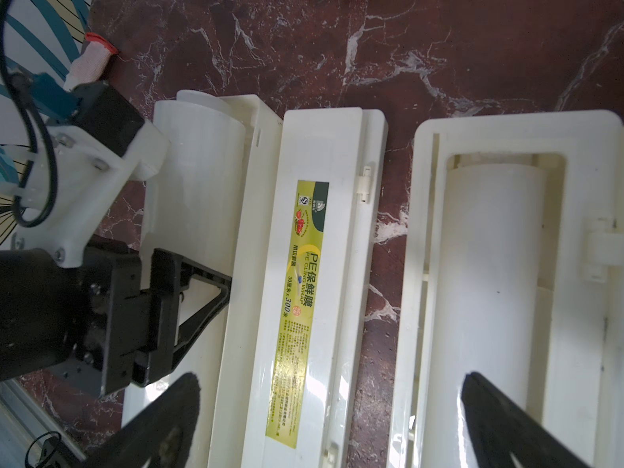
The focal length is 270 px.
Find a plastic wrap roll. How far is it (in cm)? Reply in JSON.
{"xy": [495, 193], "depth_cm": 14.7}
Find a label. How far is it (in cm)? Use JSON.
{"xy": [305, 255], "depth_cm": 22.8}
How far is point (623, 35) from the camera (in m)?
0.18
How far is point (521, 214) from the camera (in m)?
0.15
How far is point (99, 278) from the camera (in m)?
0.14
